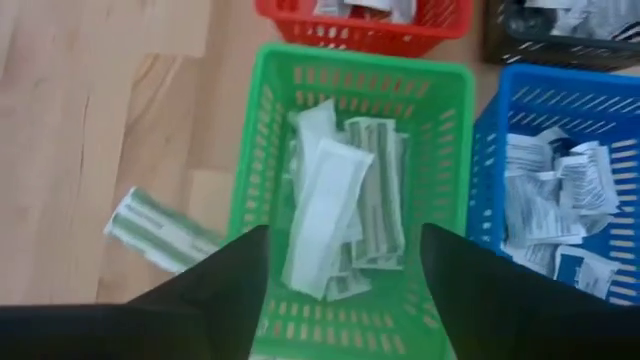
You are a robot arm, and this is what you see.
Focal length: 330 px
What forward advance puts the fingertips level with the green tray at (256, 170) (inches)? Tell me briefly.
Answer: The green tray at (256, 170) is 2.9 inches ahead.
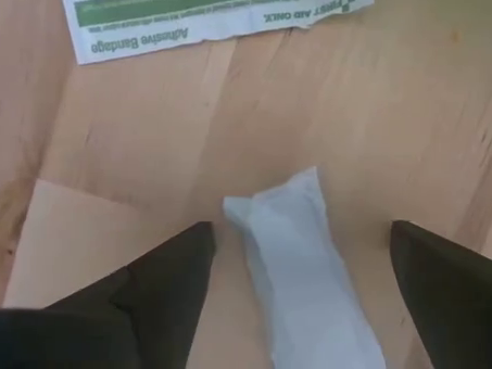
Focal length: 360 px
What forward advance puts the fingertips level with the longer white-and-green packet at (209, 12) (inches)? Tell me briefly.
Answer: The longer white-and-green packet at (209, 12) is 0.7 inches ahead.
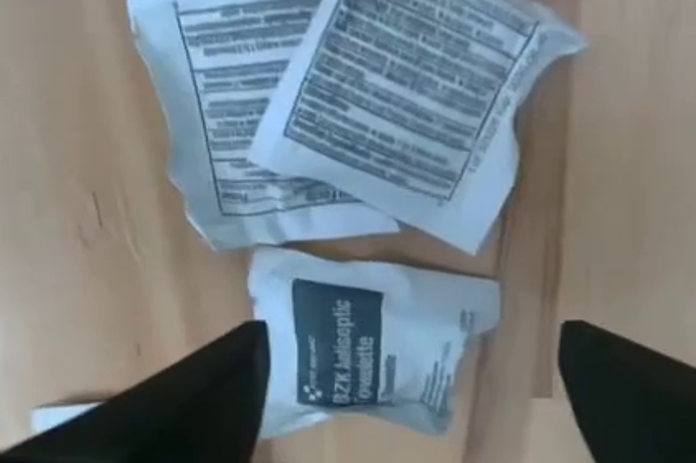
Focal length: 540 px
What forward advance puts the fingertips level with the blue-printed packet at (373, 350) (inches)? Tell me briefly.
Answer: The blue-printed packet at (373, 350) is 0.5 inches ahead.
